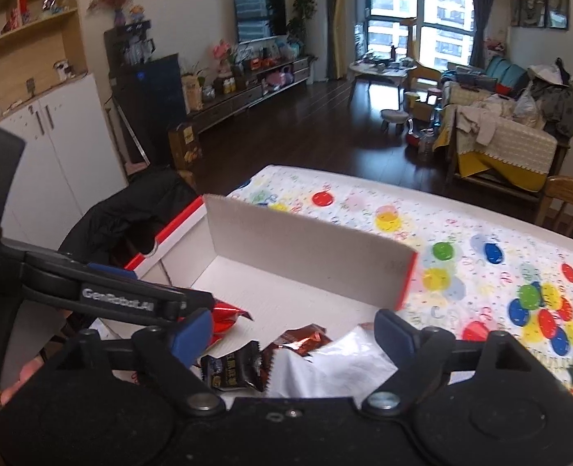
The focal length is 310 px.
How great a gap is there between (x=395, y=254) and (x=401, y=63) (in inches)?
153.09

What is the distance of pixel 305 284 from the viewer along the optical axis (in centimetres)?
41.1

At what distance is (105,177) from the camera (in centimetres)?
176.6

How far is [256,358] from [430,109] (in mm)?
2986

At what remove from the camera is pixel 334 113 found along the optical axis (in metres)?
3.158

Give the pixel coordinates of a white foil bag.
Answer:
(334, 367)

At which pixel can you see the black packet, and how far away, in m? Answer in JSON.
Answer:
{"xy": [236, 369], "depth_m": 0.285}

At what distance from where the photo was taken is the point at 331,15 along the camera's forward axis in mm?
3755

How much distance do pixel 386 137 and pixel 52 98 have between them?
104.66 inches

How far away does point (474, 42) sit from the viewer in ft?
10.602

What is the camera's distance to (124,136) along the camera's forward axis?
210.4cm

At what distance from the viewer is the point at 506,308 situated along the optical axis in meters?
0.343

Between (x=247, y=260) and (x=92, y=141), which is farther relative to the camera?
(x=92, y=141)

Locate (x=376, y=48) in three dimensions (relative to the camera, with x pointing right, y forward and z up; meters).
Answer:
(1.391, 4.068, 2.926)

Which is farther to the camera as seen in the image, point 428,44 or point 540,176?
point 428,44

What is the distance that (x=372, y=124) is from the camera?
2.882 meters

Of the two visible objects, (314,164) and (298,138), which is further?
(298,138)

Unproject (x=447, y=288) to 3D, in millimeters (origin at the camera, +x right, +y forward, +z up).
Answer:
(226, 385, -77)

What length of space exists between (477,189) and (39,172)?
280.0 cm
